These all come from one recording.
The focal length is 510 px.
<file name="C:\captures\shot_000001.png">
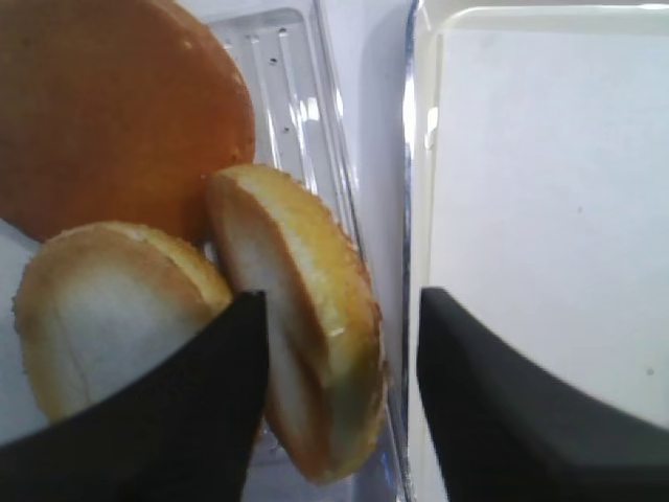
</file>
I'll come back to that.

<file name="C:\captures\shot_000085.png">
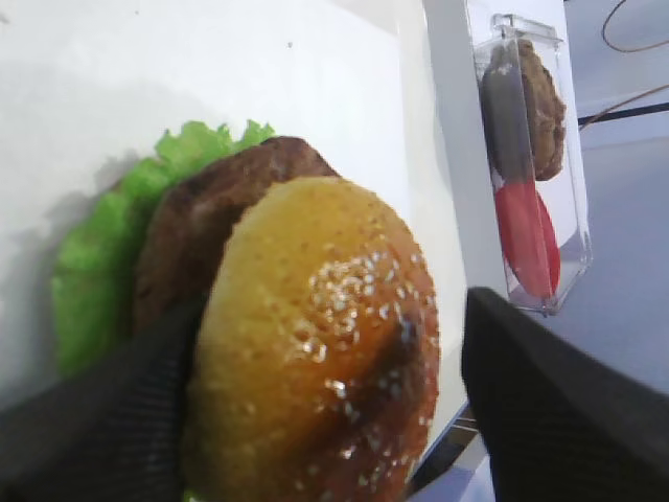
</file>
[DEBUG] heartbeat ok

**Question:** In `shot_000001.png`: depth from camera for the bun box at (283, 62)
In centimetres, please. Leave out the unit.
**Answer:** 20.5

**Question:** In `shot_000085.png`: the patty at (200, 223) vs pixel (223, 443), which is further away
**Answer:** patty at (200, 223)

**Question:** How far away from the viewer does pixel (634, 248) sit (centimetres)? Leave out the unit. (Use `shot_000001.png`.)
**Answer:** 19.4

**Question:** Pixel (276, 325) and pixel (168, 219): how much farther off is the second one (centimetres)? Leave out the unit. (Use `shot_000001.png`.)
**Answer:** 4.3

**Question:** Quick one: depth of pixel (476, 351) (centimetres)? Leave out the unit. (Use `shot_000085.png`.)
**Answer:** 11.1

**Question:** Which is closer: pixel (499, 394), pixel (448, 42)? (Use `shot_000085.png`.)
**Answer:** pixel (499, 394)

